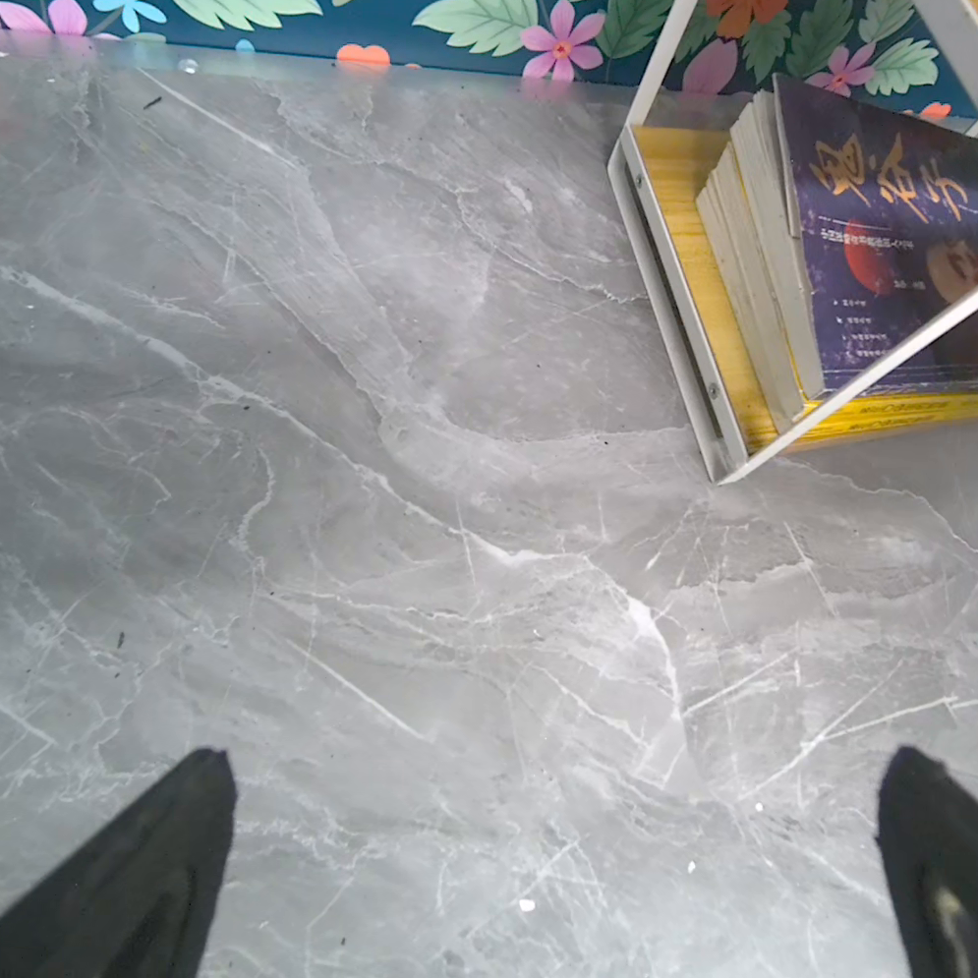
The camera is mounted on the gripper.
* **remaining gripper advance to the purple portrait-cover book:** 11.9 in
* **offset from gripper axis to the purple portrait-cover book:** right 7.6 in; up 1.0 in
